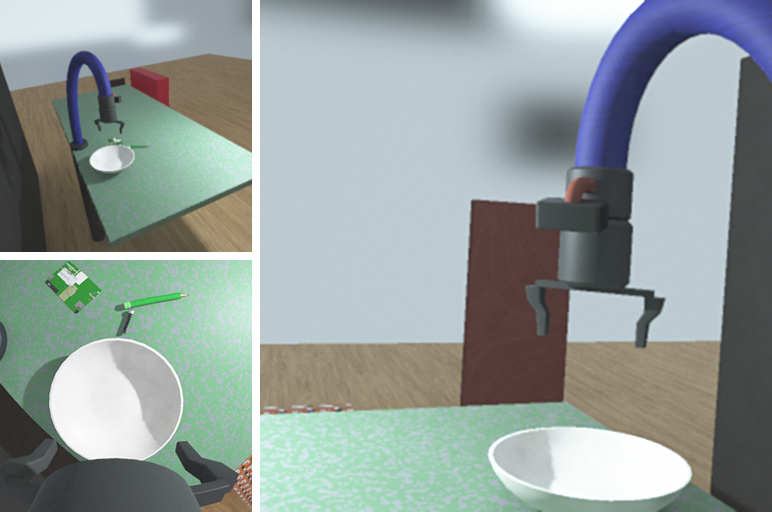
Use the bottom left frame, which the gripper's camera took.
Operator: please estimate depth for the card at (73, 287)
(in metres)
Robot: 0.222 m
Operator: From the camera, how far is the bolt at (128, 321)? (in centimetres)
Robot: 23.3 cm
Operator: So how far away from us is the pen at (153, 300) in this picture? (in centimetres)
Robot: 22.5 cm
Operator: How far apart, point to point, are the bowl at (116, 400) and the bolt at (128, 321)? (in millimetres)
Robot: 122 mm
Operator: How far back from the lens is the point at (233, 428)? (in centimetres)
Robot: 28.9 cm
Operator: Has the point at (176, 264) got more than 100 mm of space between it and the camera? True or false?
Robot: true
